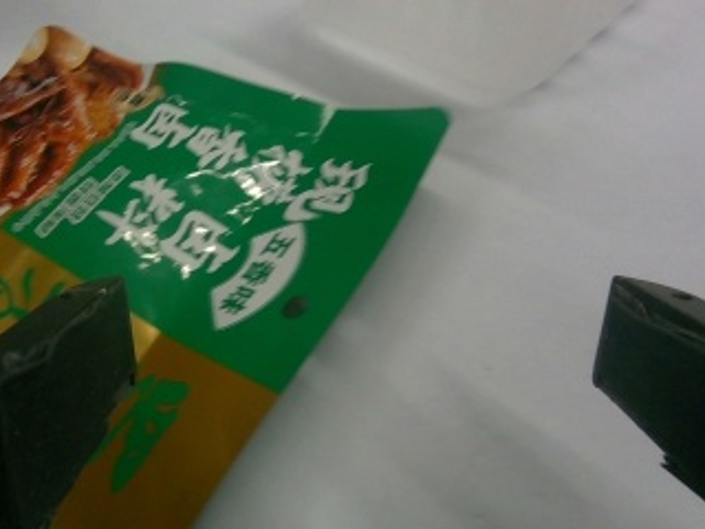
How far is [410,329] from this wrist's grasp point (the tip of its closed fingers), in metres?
0.042

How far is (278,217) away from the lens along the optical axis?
0.509 ft

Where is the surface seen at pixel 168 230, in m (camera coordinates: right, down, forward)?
(-0.062, -0.011, 0.157)

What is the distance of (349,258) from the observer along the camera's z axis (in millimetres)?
134

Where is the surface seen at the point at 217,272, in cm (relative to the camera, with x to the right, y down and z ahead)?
(-4.3, 0.2, 14.8)

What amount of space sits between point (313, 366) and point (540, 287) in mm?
75

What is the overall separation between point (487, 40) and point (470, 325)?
0.491 feet

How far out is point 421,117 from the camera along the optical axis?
0.513 ft

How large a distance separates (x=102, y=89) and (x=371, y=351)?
0.167 meters

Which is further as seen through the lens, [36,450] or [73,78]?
[73,78]

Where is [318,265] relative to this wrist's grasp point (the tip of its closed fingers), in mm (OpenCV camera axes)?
(-11, -6, 23)

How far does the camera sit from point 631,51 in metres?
0.217

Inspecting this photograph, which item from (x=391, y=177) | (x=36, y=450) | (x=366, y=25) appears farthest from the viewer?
(x=366, y=25)

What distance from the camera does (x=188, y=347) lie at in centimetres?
13.2

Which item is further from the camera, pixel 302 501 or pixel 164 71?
pixel 164 71

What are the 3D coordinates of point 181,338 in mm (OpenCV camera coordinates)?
(-49, 21, 135)

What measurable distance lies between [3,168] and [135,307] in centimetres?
9.7

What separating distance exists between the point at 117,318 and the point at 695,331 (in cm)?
8.9

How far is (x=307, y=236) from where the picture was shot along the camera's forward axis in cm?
14.6

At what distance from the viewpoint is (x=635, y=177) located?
0.176 m

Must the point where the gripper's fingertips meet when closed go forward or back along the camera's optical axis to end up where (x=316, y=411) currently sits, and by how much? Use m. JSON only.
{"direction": "forward", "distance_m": 0.023}

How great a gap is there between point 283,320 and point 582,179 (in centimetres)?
12.2

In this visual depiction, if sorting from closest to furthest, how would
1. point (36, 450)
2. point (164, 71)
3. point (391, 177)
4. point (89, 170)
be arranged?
point (36, 450) → point (391, 177) → point (89, 170) → point (164, 71)

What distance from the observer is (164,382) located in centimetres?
12.7

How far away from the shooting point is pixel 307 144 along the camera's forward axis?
0.173 metres

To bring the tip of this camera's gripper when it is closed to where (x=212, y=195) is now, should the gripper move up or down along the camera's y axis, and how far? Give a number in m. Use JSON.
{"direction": "up", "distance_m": 0.030}

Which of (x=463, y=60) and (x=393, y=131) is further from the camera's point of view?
(x=463, y=60)
